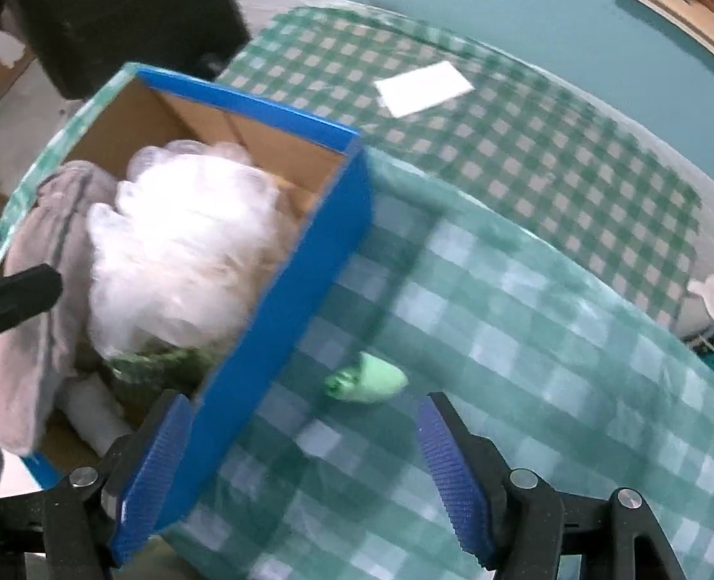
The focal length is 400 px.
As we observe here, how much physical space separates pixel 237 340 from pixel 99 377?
0.630ft

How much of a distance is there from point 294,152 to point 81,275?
173 millimetres

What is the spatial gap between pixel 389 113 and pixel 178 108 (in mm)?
551

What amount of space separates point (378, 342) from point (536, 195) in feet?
1.798

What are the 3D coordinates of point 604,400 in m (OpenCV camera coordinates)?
(0.203, 0.086, 0.268)

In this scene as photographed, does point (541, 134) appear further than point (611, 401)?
Yes

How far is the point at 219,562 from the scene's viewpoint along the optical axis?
250 mm

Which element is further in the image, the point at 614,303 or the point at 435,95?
the point at 435,95

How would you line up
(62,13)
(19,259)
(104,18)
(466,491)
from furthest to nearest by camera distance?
1. (104,18)
2. (62,13)
3. (19,259)
4. (466,491)

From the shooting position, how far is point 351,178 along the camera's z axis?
8.86 inches

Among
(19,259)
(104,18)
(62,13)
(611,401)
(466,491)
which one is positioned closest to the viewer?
(466,491)

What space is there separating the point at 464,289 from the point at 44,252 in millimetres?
307

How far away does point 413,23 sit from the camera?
757 mm

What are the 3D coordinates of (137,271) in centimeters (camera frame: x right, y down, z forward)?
(-13.1, -1.1, 21.3)

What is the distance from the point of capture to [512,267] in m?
0.304

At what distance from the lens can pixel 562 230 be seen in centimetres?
65.9

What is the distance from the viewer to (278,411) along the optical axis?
286mm

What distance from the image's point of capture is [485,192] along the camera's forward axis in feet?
2.244

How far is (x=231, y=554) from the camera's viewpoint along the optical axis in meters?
0.253

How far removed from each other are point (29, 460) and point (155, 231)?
0.601ft

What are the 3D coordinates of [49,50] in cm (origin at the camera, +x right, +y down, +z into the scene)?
(-77.9, -65.1, 66.9)

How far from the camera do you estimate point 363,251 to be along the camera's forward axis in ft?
1.043

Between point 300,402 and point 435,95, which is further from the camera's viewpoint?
point 435,95
